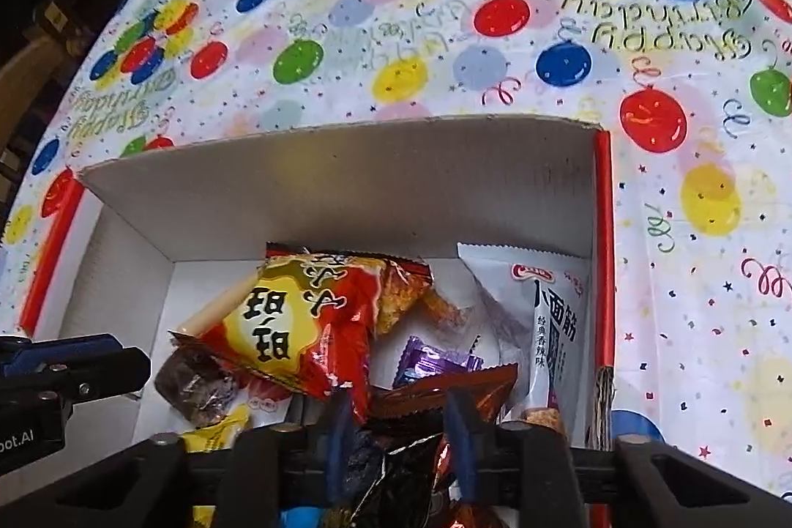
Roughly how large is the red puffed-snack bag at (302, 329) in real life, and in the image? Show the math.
Actual size ≈ 6.8 cm
Edge pixels: (223, 319), (370, 339)
Size in the image = √((370 − 223)² + (339 − 319)²) = 148 px
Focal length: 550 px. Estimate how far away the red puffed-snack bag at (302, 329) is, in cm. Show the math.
Distance from the camera = focal length × actual size / size in the image = 550 × 6.8 / 148 = 25.3 cm
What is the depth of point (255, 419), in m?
0.260
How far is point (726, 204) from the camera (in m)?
0.271
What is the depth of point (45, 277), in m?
0.250
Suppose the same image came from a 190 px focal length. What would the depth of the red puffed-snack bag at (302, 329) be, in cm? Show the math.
Distance from the camera = focal length × actual size / size in the image = 190 × 6.8 / 148 = 8.7 cm
